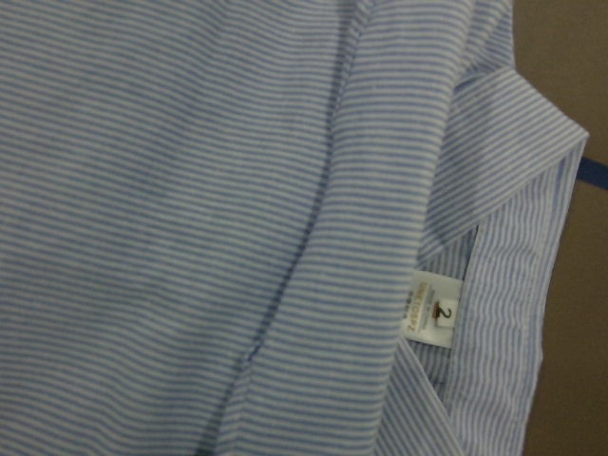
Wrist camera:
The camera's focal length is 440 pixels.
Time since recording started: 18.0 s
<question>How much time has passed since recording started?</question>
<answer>18.0 s have passed since recording started.</answer>
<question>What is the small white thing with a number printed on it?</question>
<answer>A clothing label</answer>
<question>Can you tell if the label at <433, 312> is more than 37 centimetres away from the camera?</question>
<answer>No</answer>
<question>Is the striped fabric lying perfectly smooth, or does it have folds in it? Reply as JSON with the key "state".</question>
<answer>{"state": "has folds"}</answer>
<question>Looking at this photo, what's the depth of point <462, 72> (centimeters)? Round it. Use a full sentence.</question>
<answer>The distance from the camera to point <462, 72> comes out to 17 centimetres.</answer>
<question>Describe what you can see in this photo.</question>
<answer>A blue and white striped shirt fills most of the view, with its collar toward the right. A small white label marked with a 2 is visible inside the collar. The shirt lies on a brownish surface, and a short dark blue strip shows at the right edge.</answer>
